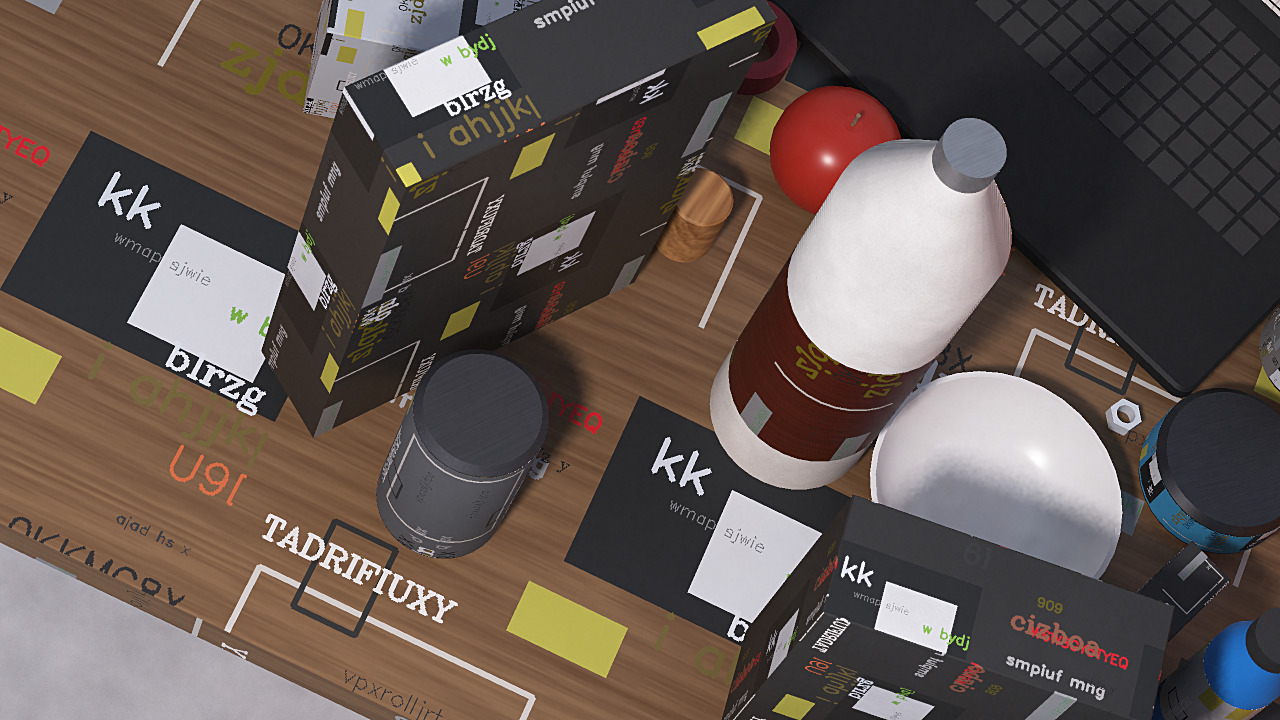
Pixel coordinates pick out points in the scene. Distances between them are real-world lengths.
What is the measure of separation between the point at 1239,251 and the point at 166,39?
59.9 cm

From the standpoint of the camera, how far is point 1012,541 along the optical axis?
5.835 ft

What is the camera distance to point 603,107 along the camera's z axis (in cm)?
150.8

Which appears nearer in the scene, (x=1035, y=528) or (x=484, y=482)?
(x=484, y=482)

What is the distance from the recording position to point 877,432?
1.724 meters

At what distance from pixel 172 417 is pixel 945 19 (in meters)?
0.498

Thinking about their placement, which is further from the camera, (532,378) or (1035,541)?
(1035,541)

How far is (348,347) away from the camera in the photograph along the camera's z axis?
1613mm

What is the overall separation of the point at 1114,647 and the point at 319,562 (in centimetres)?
40.5

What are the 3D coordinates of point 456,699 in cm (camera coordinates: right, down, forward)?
(-9.1, 16.9, 167.8)

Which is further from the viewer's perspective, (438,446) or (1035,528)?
(1035,528)

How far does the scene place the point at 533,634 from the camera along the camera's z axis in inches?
66.98

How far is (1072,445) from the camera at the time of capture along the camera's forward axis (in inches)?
70.39

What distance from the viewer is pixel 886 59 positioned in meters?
1.870

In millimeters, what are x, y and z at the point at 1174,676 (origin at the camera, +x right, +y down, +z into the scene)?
(275, 163, 1737)

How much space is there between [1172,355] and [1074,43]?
0.193 meters

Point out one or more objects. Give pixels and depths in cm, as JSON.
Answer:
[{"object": "can", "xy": [461, 453], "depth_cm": 159.8}]

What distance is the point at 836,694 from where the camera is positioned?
1.605m
